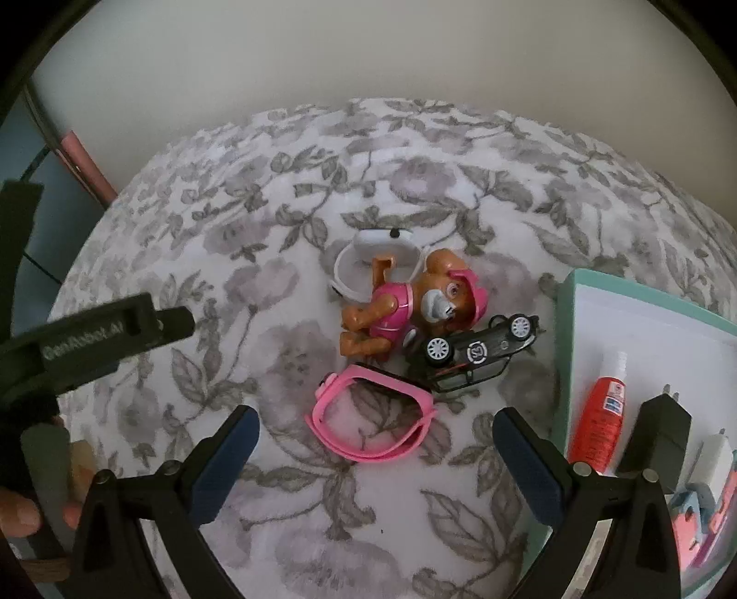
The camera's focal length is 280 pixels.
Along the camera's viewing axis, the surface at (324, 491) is 0.134 m out.
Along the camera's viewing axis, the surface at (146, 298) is 0.079 m out.
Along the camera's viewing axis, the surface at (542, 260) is 0.167 m out.
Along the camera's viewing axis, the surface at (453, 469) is 0.129 m out.
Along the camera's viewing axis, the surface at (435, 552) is 0.111 m out.
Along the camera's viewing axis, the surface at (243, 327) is 0.185 m out.
